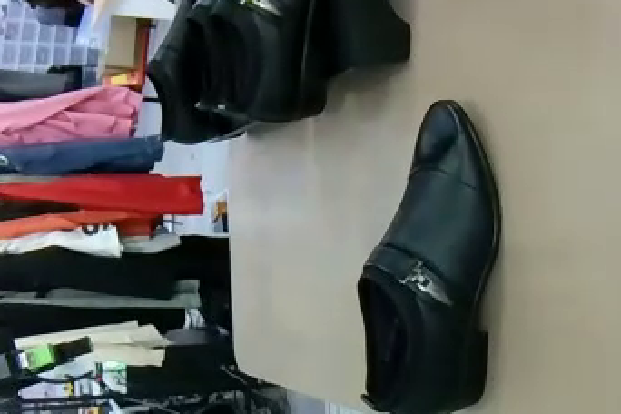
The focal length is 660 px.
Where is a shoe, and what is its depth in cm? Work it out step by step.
Pixel: (429, 269)
Edges: (372, 254), (493, 266)
Span in the image = √((493 − 372)² + (266 − 254)²) = 122 px
Real span ≈ 10.1 cm
Depth = focal length × real span ÷ span in the image = 660 × 10.1 ÷ 122 = 54.6 cm
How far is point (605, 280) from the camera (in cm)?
45.8
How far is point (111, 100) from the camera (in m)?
2.02
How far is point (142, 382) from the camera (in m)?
2.82
